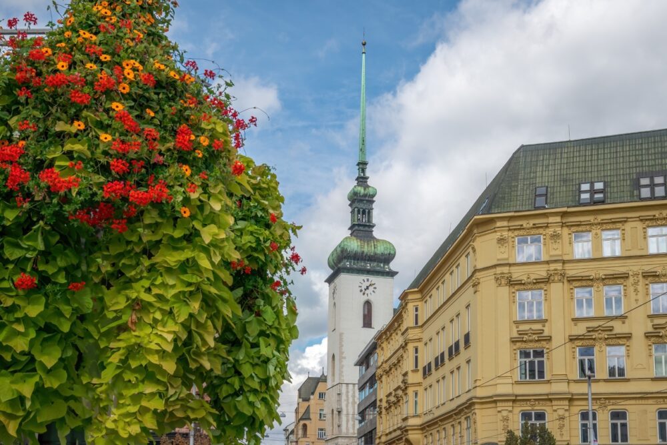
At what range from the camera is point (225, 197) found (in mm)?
11594

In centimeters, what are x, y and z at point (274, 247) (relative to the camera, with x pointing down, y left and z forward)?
(32, 78, 1282)

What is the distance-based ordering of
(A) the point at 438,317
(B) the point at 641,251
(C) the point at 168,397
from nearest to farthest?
(C) the point at 168,397, (B) the point at 641,251, (A) the point at 438,317

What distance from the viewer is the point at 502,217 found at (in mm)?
55531

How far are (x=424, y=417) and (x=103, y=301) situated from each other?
6284 centimetres

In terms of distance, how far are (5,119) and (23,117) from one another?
0.33m

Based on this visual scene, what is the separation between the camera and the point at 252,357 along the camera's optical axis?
479 inches

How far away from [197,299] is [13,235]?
2.19 metres

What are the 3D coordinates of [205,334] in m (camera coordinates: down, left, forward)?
(1.26, 1.44, 10.99)

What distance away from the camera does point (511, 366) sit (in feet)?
176

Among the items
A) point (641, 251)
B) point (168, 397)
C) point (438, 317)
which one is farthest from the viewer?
point (438, 317)

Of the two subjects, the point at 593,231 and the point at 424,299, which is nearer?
the point at 593,231

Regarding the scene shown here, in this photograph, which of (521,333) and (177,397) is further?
(521,333)

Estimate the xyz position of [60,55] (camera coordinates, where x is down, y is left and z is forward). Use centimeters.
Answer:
(-196, 321, 1145)

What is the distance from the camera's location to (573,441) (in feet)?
165

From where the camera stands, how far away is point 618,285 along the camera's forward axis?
5297cm

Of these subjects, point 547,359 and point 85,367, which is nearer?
point 85,367

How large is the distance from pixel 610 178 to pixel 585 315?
314 inches

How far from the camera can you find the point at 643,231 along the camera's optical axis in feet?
173

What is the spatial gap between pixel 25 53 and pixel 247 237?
3526 millimetres

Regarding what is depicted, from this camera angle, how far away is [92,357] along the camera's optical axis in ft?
36.9

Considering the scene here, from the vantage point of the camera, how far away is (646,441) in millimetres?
49406

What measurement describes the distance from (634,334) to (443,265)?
18.1 meters
